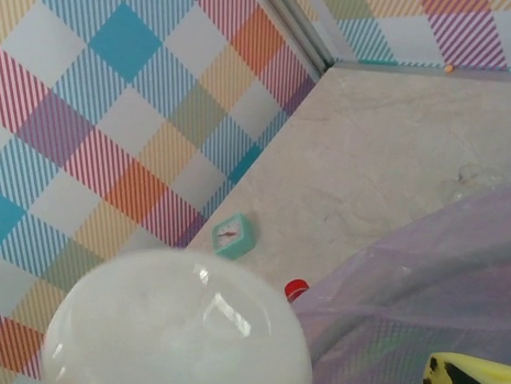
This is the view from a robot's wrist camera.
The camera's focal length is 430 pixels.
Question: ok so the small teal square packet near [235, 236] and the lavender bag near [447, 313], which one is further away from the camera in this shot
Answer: The small teal square packet

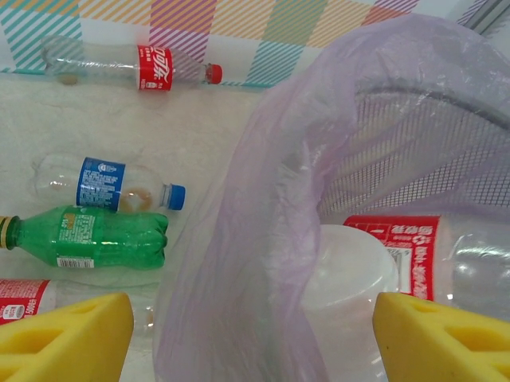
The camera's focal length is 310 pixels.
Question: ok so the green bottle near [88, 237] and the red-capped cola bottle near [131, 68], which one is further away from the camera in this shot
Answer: The red-capped cola bottle

